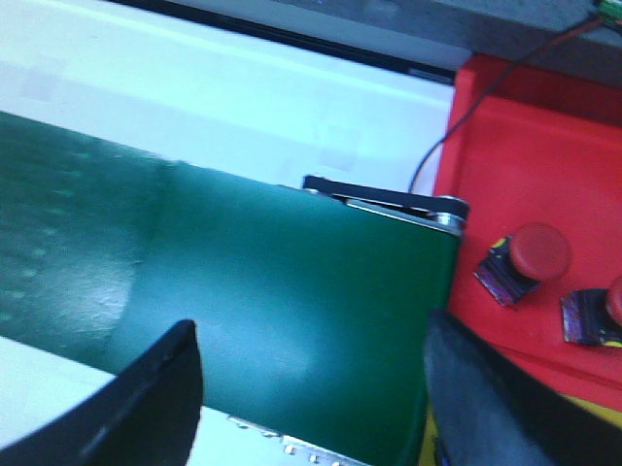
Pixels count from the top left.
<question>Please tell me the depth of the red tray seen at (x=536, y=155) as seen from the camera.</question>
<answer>39.9 centimetres</answer>
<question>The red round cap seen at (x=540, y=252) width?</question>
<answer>3.6 centimetres</answer>
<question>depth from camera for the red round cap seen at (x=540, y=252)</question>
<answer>29.8 centimetres</answer>
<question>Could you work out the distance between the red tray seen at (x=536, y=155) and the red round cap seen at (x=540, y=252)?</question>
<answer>13.3 centimetres</answer>
